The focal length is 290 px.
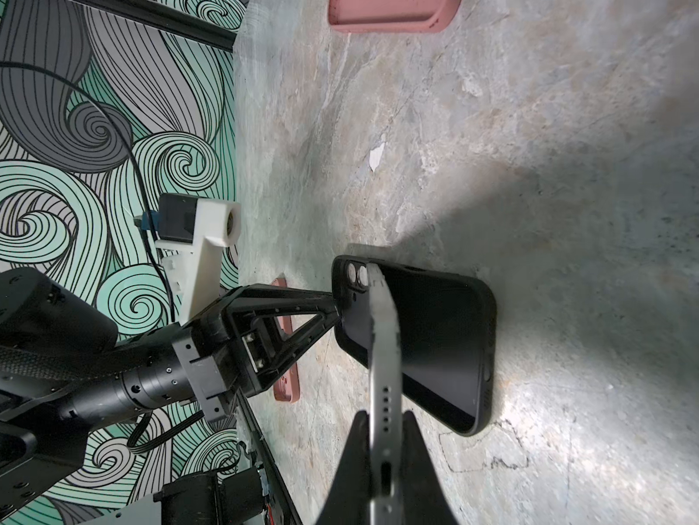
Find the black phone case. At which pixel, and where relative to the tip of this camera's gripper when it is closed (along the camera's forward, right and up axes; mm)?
(443, 337), offset (61, 41, 12)

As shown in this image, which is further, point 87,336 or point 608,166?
point 87,336

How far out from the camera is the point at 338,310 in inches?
9.66

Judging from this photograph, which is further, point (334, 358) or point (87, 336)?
point (334, 358)

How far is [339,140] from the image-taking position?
0.851 ft

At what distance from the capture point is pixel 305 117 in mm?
325

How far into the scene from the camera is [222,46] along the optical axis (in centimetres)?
68.4

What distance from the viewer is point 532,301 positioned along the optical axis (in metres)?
0.12

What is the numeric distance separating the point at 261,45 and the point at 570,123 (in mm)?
496

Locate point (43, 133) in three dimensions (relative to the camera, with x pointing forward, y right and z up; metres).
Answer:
(0.591, -0.535, 0.214)

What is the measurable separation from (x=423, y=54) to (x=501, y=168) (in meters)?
0.09

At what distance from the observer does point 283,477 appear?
0.45 meters

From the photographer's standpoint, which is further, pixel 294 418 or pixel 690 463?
pixel 294 418

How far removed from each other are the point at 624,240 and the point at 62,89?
0.84 metres

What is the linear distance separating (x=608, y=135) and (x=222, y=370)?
236 mm

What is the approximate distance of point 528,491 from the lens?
0.12 metres

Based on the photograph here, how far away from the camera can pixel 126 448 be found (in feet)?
2.27

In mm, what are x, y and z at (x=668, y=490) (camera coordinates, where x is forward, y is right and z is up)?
(80, 98, -66)
